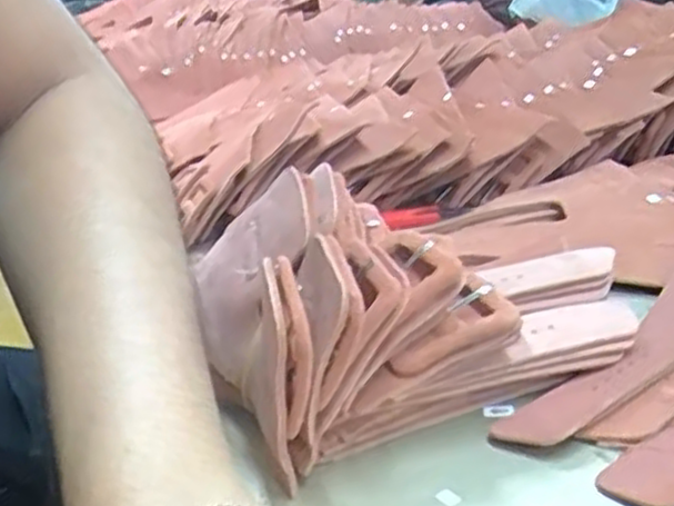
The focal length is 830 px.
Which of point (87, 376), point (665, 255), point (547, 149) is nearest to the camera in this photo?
point (87, 376)

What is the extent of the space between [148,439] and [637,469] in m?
0.16

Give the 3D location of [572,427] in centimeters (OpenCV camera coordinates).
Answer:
(8.6, 6.4, 30.3)

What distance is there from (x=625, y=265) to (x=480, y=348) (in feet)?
0.46

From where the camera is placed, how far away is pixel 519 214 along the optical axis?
1.592 feet

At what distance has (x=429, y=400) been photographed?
12.43 inches

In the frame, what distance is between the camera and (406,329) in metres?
0.30

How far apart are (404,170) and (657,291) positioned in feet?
0.60

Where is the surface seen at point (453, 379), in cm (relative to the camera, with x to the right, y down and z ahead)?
(4.4, 4.8, 31.6)

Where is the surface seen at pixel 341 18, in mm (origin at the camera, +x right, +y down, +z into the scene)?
(6, -304, 1071)

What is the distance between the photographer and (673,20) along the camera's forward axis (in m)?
0.64

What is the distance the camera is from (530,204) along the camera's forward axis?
0.50 m

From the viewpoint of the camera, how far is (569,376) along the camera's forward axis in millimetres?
330

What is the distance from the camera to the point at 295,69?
0.96m

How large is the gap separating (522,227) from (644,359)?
153 mm

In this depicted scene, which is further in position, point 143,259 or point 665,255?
point 665,255

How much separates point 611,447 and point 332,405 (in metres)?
0.10

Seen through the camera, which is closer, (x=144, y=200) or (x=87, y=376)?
(x=87, y=376)

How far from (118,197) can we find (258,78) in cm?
66.8

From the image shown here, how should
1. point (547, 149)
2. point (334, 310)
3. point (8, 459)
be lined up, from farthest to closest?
point (547, 149) → point (8, 459) → point (334, 310)

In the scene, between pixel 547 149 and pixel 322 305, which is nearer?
pixel 322 305

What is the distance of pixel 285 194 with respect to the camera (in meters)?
0.33

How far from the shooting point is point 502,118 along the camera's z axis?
1.897 feet
